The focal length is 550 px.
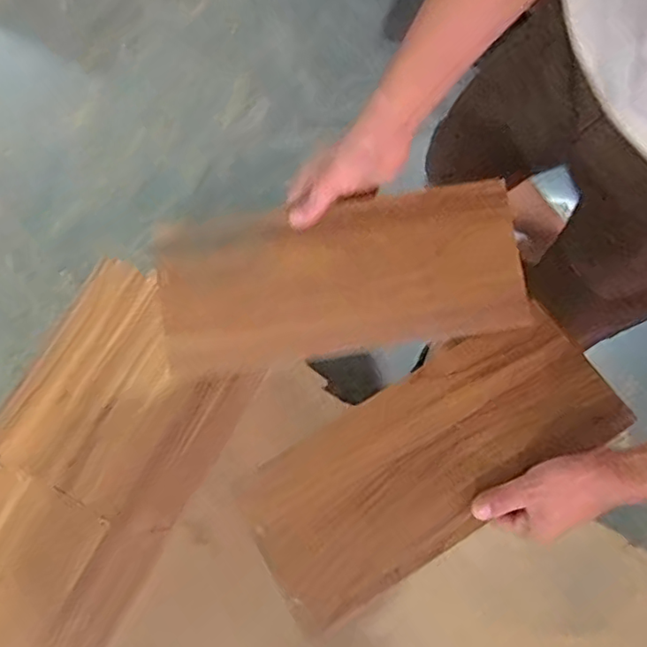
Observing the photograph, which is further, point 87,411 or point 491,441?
point 87,411

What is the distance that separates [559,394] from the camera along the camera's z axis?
0.522 meters

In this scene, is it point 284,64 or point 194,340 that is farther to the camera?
point 284,64

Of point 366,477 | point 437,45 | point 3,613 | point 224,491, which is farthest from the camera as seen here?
point 224,491

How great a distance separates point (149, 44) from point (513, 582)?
1600 mm

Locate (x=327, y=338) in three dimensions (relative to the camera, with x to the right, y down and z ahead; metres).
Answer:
(0.004, 0.014, 0.531)

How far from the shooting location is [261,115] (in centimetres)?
143.8

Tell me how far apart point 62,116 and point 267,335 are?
126.0cm

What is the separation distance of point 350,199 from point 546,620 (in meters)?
0.927

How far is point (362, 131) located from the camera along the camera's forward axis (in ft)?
1.584

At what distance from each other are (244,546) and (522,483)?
86.8 centimetres

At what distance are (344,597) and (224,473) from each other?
77.3 centimetres

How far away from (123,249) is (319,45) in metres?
0.765

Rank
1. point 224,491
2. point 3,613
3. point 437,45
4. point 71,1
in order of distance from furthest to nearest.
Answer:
1. point 71,1
2. point 224,491
3. point 3,613
4. point 437,45

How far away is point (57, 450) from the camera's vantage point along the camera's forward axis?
2.714 ft

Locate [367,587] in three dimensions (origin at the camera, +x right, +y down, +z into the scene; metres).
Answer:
(0.036, 0.217, 0.464)

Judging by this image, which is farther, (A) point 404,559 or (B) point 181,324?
(B) point 181,324

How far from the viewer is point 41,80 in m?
1.500

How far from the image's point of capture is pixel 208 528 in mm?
1187

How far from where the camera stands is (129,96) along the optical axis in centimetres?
149.6

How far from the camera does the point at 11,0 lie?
5.009ft

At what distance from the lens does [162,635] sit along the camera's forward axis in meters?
1.125

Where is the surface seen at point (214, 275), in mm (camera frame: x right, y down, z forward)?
(-104, -46, 526)
